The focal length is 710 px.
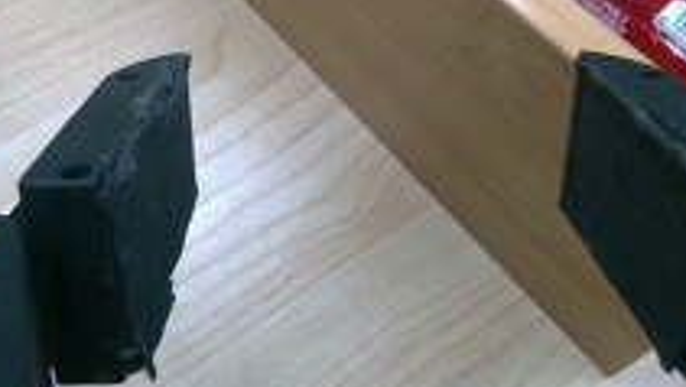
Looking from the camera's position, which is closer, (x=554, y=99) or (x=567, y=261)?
(x=554, y=99)

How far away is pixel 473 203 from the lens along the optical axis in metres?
0.182

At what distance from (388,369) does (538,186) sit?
56 mm

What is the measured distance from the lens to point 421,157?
191mm

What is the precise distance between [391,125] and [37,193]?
5.12 inches

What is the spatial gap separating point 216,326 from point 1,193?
0.220ft

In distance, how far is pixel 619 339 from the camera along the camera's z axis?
16.5cm

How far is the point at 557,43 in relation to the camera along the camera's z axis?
132 mm

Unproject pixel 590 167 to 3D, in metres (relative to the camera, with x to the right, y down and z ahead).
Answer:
(0.034, -0.004, 0.099)

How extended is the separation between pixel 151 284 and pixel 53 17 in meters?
0.158

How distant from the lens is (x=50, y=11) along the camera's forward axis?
0.706 ft

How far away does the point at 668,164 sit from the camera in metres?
0.081

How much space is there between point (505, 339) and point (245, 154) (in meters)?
0.084

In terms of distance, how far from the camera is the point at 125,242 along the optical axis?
7.8cm

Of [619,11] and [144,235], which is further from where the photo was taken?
[619,11]

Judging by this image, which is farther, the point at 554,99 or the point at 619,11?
the point at 619,11

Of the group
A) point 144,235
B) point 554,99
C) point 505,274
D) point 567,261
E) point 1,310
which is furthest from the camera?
point 505,274

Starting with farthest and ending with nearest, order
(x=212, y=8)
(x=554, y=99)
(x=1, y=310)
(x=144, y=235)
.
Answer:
(x=212, y=8)
(x=554, y=99)
(x=144, y=235)
(x=1, y=310)

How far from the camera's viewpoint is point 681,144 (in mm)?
80

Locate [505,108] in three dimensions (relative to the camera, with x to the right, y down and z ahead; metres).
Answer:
(0.035, -0.018, 0.153)

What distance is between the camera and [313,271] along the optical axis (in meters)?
0.182

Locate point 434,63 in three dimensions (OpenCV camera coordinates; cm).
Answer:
(2.1, -3.1, 16.4)
